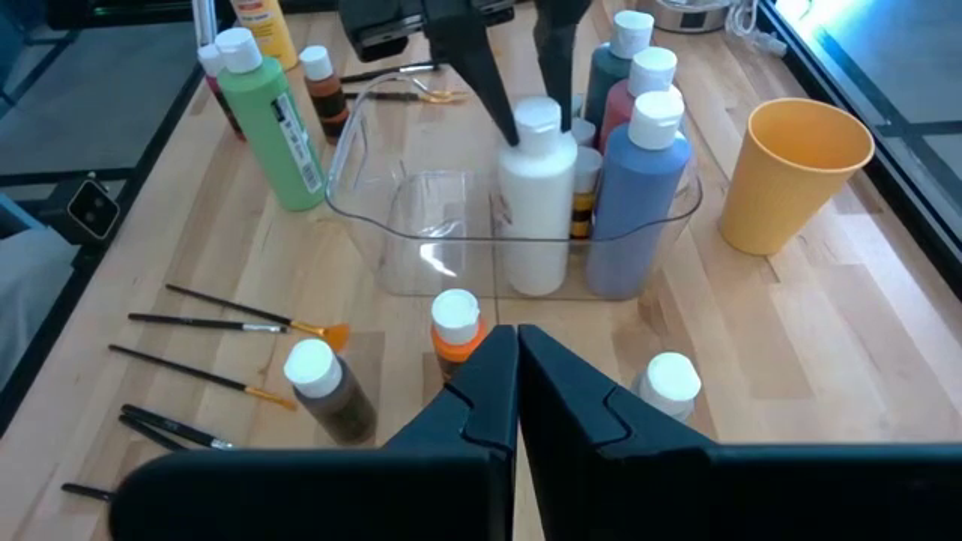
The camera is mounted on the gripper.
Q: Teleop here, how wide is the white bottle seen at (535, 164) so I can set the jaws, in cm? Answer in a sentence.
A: Side to side, the width of the white bottle seen at (535, 164) is about 4.5 cm.
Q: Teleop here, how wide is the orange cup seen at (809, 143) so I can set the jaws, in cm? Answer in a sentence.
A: Side to side, the width of the orange cup seen at (809, 143) is about 7.6 cm.
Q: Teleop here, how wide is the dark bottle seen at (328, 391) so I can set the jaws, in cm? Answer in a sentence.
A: Side to side, the width of the dark bottle seen at (328, 391) is about 3.1 cm.
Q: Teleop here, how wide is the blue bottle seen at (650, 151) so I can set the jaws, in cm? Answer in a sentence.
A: Side to side, the width of the blue bottle seen at (650, 151) is about 4.3 cm.
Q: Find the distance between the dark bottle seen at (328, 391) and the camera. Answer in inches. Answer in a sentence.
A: In this image, the depth of the dark bottle seen at (328, 391) is roughly 10.5 in.
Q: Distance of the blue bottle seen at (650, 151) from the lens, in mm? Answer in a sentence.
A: The depth of the blue bottle seen at (650, 151) is 280 mm.
